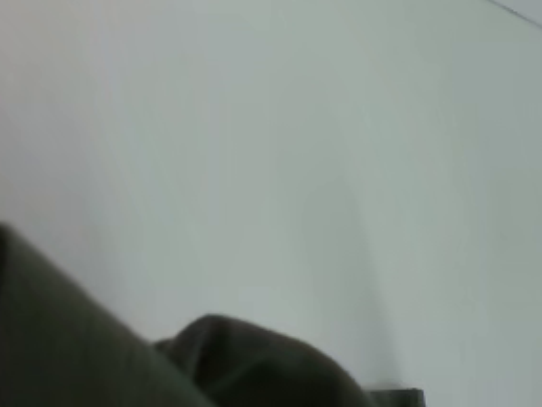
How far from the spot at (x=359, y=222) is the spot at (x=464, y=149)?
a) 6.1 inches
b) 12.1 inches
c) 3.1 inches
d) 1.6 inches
a)
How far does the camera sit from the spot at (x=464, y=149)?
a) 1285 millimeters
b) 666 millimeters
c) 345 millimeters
b)
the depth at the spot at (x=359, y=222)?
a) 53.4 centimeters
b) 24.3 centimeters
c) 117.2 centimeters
a)
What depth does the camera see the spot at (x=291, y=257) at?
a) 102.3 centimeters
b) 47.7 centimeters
b)
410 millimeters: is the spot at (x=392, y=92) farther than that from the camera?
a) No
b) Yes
b)
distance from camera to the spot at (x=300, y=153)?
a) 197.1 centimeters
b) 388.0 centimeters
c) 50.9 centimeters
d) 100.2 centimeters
c)
